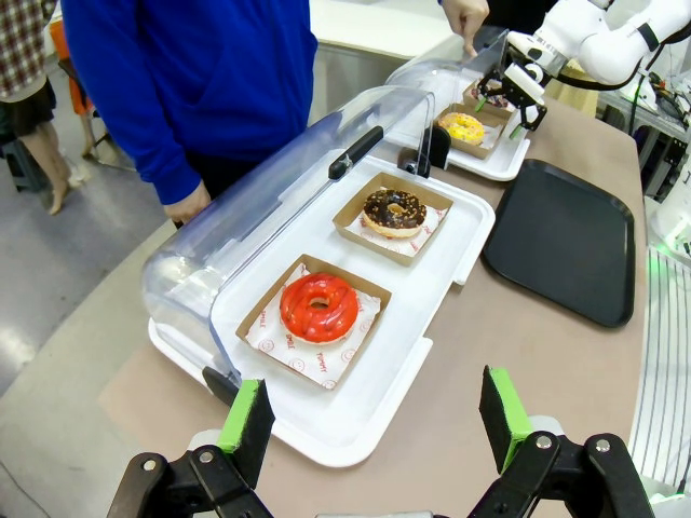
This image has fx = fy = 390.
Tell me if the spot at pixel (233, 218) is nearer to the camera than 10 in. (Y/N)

N.

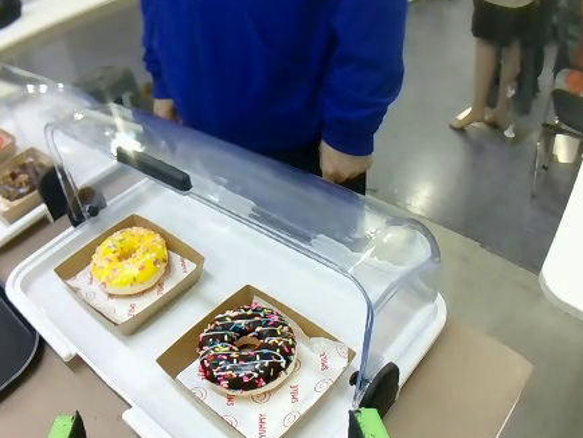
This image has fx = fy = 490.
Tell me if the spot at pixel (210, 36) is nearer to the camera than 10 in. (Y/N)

N.

